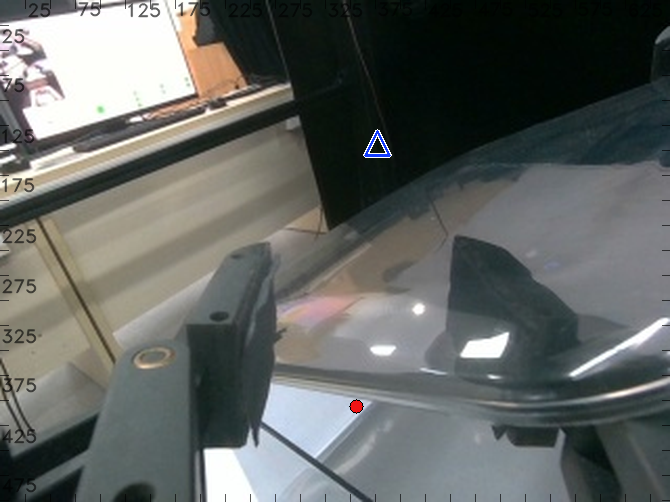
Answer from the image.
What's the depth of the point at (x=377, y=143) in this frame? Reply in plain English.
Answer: It's 1.41 meters away.
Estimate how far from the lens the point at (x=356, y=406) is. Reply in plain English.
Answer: I'd estimate 0.27 meters.
